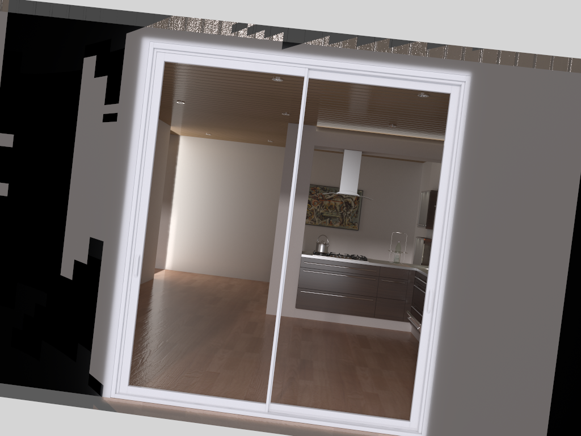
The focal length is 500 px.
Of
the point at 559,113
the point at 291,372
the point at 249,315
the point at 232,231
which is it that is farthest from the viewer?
the point at 232,231

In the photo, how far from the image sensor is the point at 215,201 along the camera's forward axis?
396 inches

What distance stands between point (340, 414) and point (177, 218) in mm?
7077

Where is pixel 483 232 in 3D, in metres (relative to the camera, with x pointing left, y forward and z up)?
(-1.36, 3.55, -0.10)

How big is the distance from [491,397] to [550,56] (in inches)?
95.7

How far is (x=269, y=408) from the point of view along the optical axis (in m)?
3.69

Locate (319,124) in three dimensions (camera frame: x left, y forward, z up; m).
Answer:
(-0.40, 6.82, 1.27)

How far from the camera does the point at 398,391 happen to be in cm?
454

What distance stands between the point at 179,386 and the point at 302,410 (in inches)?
41.3

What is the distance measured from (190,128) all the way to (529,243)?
6561 millimetres

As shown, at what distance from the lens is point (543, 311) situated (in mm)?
3548

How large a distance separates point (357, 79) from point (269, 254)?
6.68m

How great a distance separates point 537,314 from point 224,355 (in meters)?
2.88

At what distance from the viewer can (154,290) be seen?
25.7 feet

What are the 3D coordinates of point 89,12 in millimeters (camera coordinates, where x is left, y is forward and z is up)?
(1451, 3629, 1483)

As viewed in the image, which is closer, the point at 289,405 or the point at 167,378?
the point at 289,405

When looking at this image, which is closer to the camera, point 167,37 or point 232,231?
point 167,37

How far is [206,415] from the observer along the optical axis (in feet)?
12.0

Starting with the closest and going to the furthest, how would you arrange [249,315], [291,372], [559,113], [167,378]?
1. [559,113]
2. [167,378]
3. [291,372]
4. [249,315]

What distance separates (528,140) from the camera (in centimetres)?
353

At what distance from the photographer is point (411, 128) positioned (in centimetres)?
632

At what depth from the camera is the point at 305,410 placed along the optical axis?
3.68m

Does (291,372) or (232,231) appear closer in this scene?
(291,372)
